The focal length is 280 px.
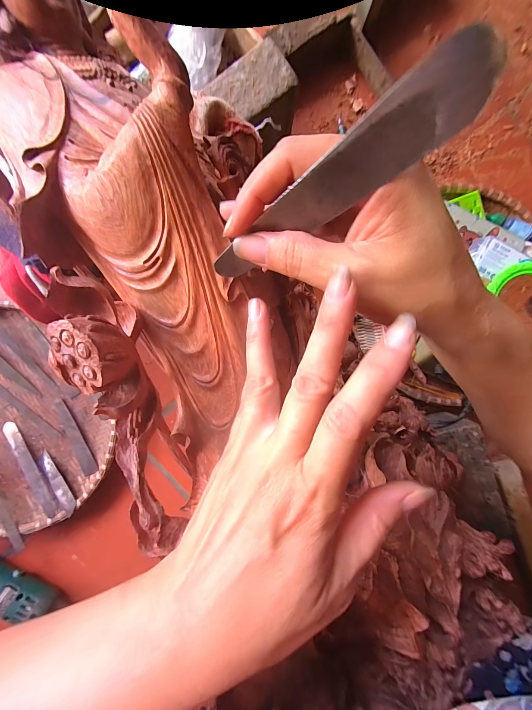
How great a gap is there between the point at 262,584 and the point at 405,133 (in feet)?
0.559

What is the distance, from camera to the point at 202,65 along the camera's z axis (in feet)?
1.124

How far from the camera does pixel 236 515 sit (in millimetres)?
120

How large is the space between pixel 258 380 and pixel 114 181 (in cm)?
13.4

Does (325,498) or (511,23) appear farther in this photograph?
(511,23)

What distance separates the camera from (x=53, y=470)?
439 mm

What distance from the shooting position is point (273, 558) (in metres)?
0.110

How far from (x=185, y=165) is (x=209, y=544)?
195 mm

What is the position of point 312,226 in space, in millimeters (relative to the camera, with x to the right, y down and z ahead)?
(21, -59, 130)

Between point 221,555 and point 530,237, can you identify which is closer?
point 221,555

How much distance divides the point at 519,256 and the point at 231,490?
503 mm

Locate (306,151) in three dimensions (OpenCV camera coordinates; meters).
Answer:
(0.016, -0.079, 0.110)

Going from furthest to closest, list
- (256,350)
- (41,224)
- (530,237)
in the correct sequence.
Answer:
(530,237) → (41,224) → (256,350)

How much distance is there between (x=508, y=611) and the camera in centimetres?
26.8

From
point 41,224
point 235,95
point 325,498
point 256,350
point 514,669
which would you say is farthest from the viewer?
point 235,95

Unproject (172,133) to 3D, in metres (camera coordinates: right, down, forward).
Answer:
(-0.051, -0.121, 0.155)

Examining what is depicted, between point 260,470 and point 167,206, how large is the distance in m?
0.153

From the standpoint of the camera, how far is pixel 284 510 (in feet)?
0.371

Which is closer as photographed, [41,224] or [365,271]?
[365,271]

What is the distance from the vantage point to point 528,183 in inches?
17.92

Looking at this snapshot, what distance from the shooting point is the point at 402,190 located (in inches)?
4.27

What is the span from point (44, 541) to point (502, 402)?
0.614 metres

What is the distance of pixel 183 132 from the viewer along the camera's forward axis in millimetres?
158
